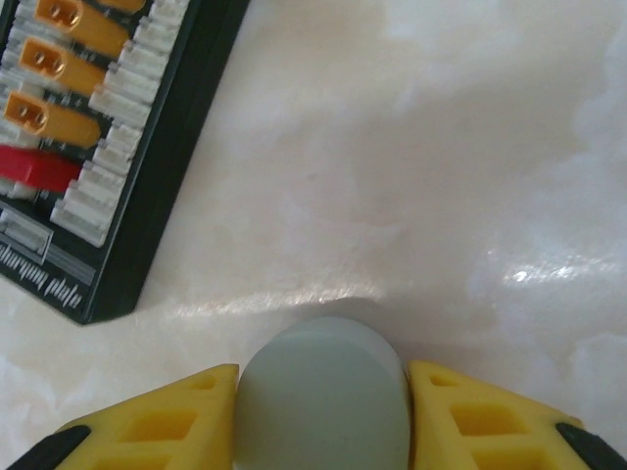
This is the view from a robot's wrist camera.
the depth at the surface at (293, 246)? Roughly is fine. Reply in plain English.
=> Maybe 4 inches.
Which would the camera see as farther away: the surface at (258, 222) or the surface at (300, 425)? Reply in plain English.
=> The surface at (258, 222) is farther.
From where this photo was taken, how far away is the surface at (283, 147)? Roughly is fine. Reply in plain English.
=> Depth: 4 inches.
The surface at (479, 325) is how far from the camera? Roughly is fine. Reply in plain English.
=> Approximately 4 inches.
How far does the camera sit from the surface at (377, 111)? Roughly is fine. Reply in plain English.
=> Somewhere near 4 inches.
